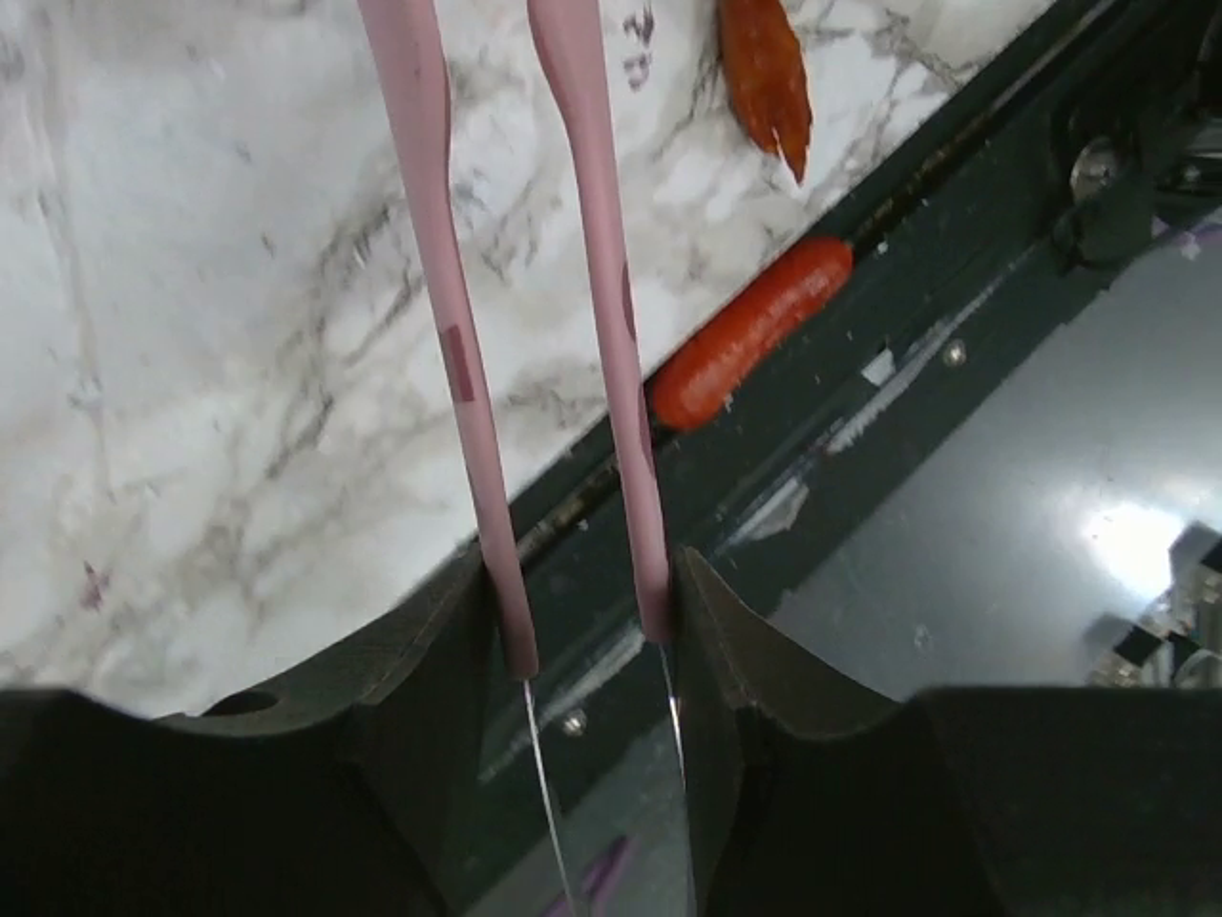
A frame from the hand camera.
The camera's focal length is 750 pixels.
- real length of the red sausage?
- about 0.095 m
